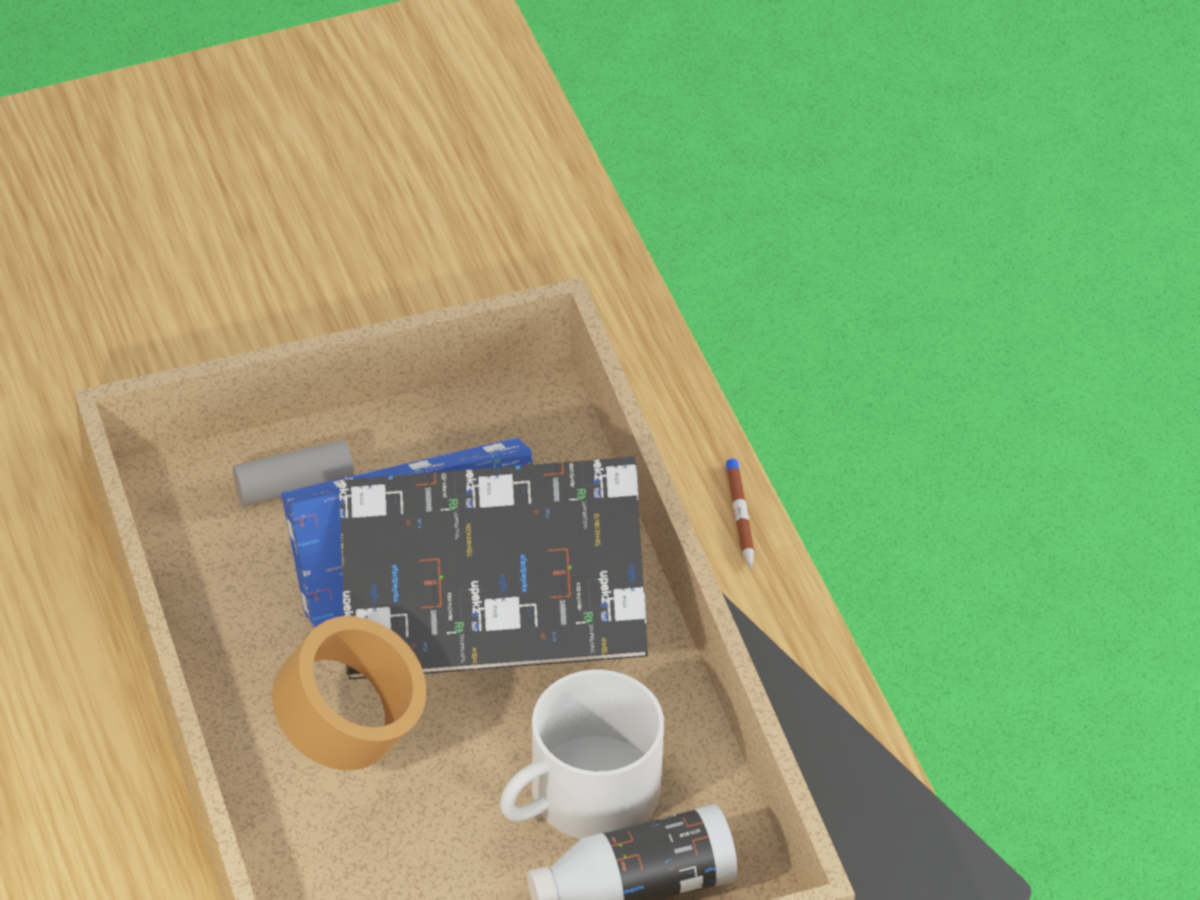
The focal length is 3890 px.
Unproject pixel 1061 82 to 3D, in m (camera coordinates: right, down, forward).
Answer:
(0.543, -0.432, 4.578)

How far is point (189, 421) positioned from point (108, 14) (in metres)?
1.76

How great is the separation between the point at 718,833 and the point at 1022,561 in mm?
1471

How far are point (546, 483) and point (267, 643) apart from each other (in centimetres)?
24.1

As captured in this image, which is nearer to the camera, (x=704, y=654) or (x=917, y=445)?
(x=704, y=654)

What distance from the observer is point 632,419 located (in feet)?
9.53

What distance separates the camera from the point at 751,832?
2749mm

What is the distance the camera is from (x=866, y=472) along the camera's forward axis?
417.7cm

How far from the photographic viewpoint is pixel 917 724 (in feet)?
12.98

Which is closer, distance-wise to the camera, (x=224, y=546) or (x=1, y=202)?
(x=224, y=546)

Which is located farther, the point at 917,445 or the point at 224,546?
the point at 917,445

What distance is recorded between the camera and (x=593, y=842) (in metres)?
2.68

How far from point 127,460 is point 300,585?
20.0 centimetres

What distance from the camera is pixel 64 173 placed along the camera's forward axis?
316.9cm

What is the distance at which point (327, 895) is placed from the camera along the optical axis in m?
2.71

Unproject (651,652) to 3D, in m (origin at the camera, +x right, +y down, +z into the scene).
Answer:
(0.038, 0.148, 2.853)

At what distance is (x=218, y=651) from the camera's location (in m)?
2.85
